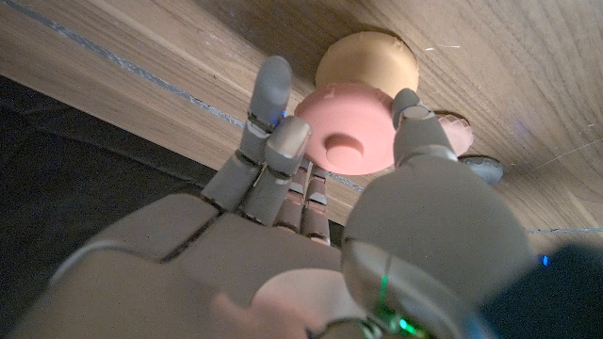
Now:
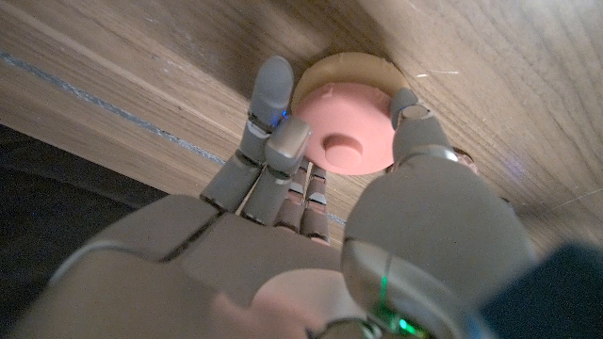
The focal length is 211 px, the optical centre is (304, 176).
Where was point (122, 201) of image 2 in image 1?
[151, 165]
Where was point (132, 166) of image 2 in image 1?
[160, 132]
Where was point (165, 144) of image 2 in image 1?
[195, 111]
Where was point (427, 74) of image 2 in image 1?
[433, 48]
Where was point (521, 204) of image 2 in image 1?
[510, 165]
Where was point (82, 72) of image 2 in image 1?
[130, 44]
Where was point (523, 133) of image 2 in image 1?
[512, 99]
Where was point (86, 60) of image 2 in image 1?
[135, 33]
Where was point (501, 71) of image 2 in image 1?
[495, 45]
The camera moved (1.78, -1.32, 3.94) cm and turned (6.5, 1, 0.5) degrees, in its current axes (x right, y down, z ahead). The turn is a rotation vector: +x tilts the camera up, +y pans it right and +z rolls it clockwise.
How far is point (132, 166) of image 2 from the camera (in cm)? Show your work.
In image 1: (160, 132)
Lens distortion: small
Corrected for the turn = (160, 132) rotated by (-6.5, -1, -0.5) degrees = (157, 157)
Disparity in x = 157 − 132 = 25 px
Pixels from centre = 157 − 304 = -147 px
Depth = (focal length × move right − pixels from centre × move ahead) / disparity = (211 × 1.78 − (-147) × 3.94) / 25 = (375.58 − (-579.18)) / 25 = 954.76 / 25 = 38.2 cm
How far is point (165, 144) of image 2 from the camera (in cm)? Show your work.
In image 1: (195, 111)
Lens distortion: small
Corrected for the turn = (195, 111) rotated by (-6.5, -1, -0.5) degrees = (193, 137)
Disparity in x = 193 − 165 = 28 px
Pixels from centre = 193 − 304 = -111 px
Depth = (focal length × move right − pixels from centre × move ahead) / disparity = (211 × 1.78 − (-111) × 3.94) / 28 = (375.58 − (-437.34)) / 28 = 812.92 / 28 = 29.0 cm
